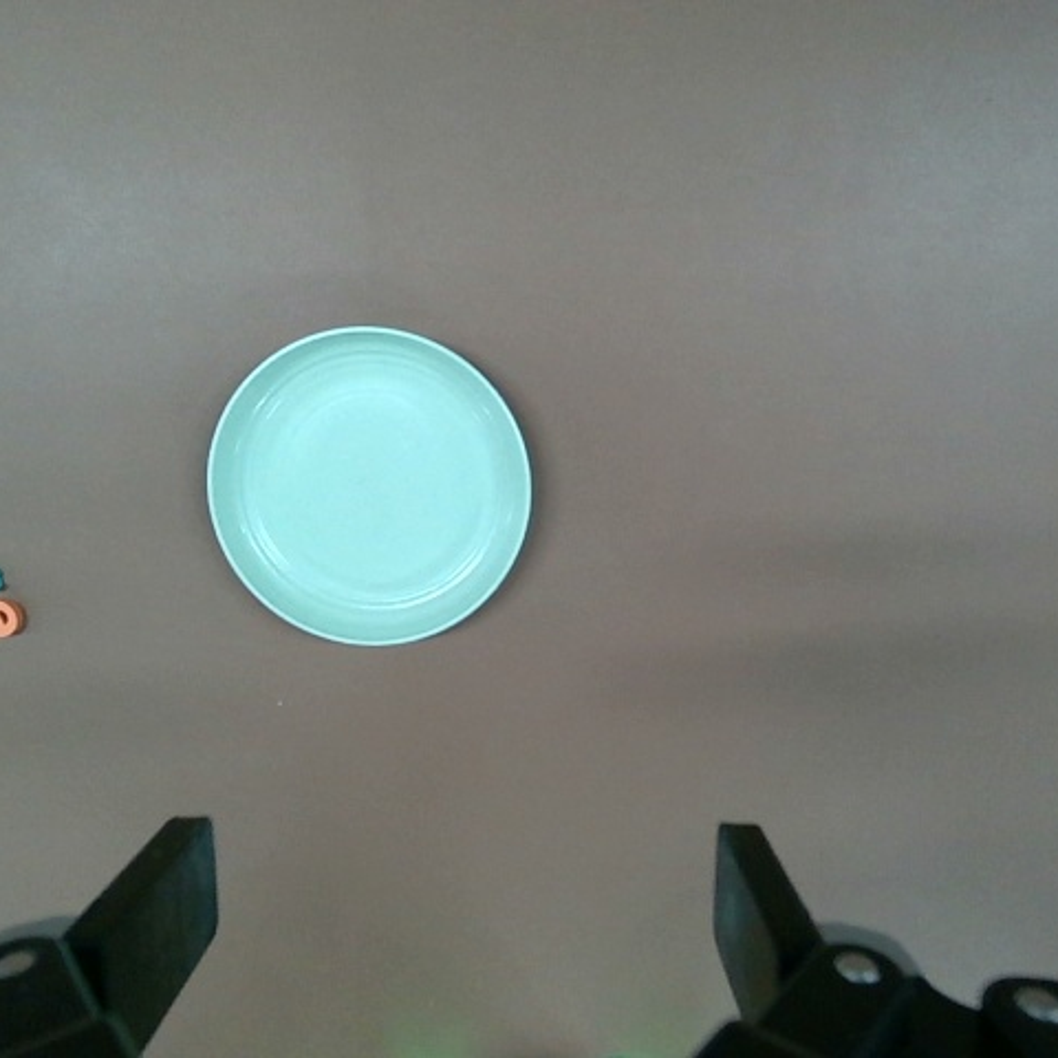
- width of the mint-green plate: 19.9 cm
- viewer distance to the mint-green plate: 54.1 cm
